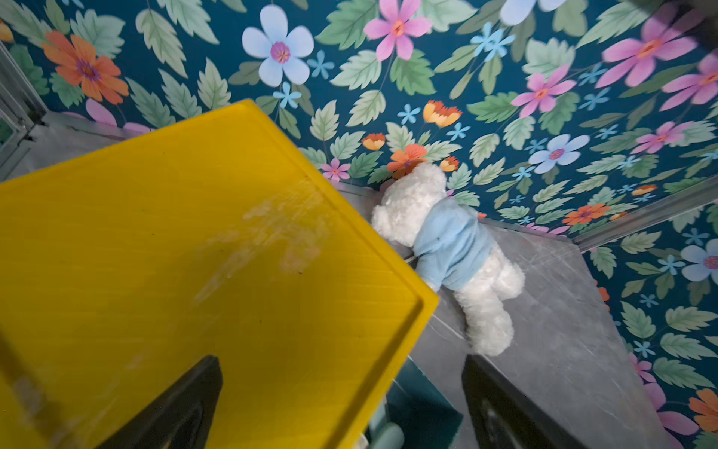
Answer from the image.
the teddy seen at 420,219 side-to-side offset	right by 4.6 in
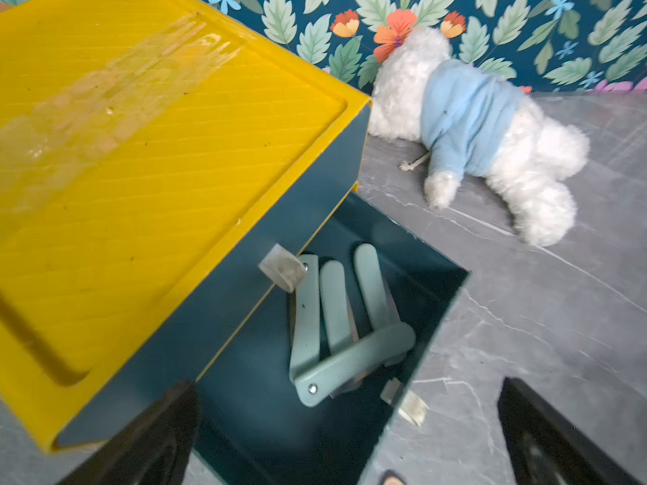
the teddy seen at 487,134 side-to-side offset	right by 6.2 in
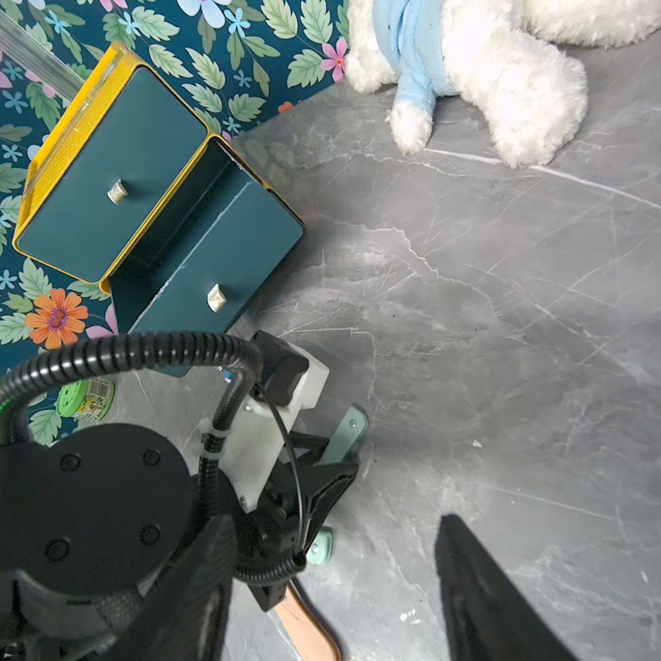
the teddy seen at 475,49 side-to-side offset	right by 4.7 in
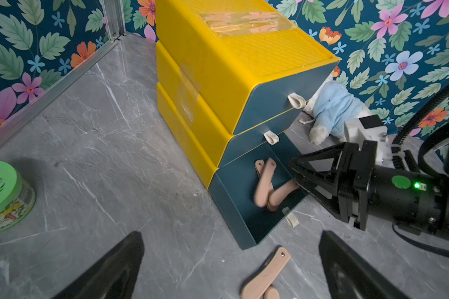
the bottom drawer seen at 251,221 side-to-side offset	right by 1.2 in
